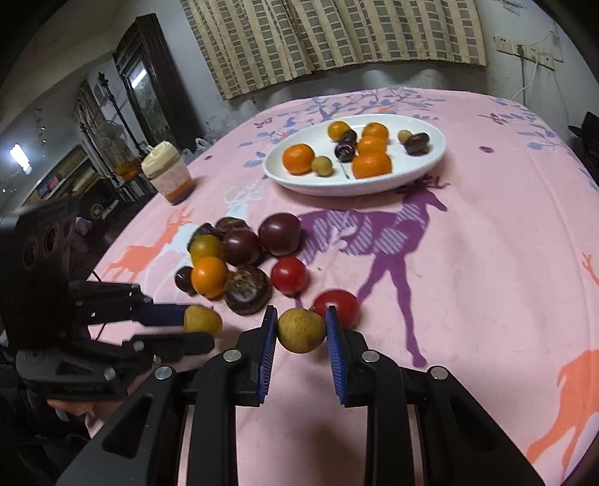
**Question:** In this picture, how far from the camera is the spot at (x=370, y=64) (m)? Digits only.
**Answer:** 0.753

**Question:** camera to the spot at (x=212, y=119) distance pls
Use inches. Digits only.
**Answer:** 54.2

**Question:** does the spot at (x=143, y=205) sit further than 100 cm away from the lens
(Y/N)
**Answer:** Y

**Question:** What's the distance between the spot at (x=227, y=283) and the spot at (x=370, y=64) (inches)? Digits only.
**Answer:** 44.3

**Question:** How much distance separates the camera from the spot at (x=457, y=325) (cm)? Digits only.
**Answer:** 12.2

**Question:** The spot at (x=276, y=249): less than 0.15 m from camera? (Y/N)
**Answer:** N

